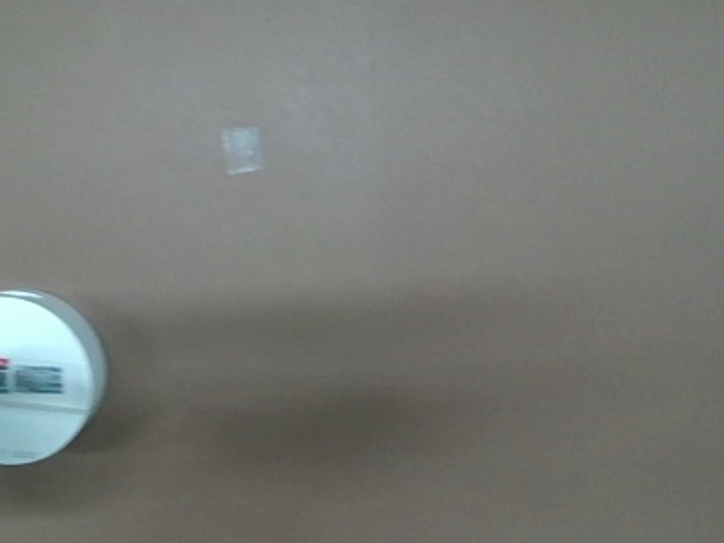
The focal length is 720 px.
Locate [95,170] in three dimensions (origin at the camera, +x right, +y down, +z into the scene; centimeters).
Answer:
(-18.3, -7.0, 48.0)

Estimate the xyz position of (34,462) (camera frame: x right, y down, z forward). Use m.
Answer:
(-0.224, 0.131, 0.467)

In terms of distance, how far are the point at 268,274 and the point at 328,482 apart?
0.522ft

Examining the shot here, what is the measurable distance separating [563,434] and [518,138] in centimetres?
21.3

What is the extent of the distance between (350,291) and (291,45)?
171 millimetres

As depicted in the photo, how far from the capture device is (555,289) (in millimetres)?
521

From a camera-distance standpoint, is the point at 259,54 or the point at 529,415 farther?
the point at 529,415

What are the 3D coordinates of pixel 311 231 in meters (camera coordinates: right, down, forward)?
(-0.036, -0.027, 0.500)

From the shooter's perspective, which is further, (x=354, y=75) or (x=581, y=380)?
(x=581, y=380)

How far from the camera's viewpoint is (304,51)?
48.4 centimetres

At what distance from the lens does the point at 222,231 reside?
49.4 centimetres

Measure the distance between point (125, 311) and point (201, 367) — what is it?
0.220ft

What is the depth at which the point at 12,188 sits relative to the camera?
0.48m

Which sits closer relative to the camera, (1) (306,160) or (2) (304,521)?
(1) (306,160)

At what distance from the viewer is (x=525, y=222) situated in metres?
0.51

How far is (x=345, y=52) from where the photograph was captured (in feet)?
1.60

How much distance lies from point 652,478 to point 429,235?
24.4 centimetres

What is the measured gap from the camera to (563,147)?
0.51 m

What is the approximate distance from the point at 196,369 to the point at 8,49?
9.97 inches

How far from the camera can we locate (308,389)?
51.3cm

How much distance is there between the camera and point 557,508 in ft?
1.78
